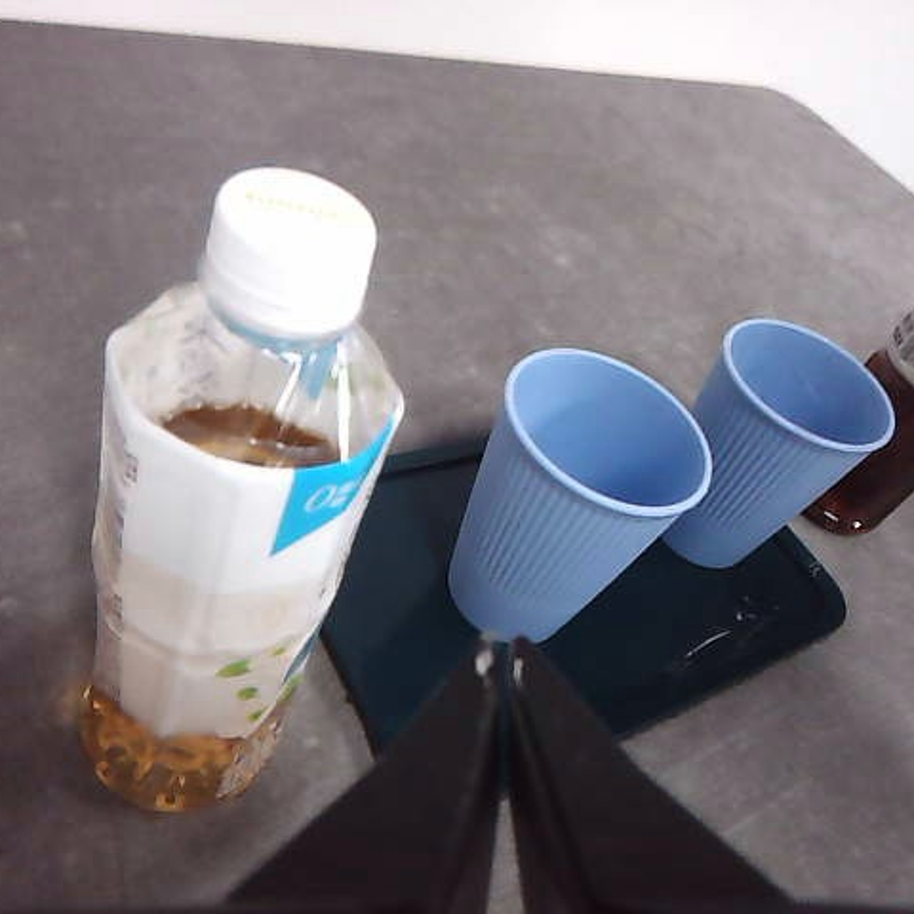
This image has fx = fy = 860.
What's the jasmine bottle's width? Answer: 0.061 m.
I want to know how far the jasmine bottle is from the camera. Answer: 0.174 m.
